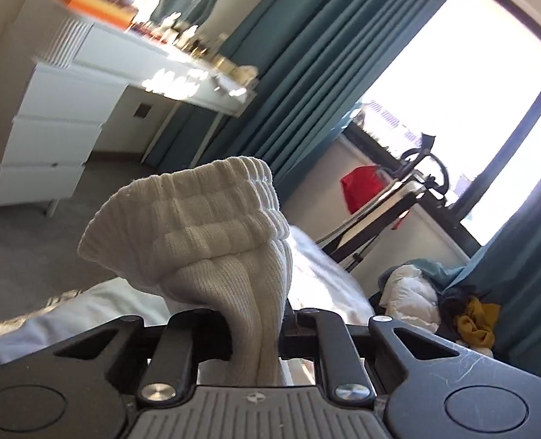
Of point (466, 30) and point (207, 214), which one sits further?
point (466, 30)

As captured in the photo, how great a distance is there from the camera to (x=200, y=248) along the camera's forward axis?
0.101 m

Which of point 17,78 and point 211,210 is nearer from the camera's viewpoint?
point 211,210

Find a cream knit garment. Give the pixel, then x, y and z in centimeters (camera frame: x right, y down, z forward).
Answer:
(205, 236), at (-2.1, 0.5, 10.3)

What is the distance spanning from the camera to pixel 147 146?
194.1 cm

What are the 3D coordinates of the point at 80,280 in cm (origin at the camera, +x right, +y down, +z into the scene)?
(-70.4, 22.8, 107.0)

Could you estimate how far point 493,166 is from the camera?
1521 mm

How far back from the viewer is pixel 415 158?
1.317m

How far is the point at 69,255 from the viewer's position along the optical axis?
1106 millimetres

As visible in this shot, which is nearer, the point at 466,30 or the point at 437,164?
the point at 437,164

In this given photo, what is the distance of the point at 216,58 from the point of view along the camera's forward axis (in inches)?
58.02

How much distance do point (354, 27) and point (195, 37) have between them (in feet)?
2.758

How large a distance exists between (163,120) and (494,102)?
77.57 inches

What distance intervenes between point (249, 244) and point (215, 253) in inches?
0.47

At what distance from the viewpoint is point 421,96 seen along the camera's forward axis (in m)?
1.636

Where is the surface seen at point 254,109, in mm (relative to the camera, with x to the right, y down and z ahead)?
(-88, -609, 1757)

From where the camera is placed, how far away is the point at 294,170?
1717 mm

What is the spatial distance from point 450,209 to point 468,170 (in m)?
0.252
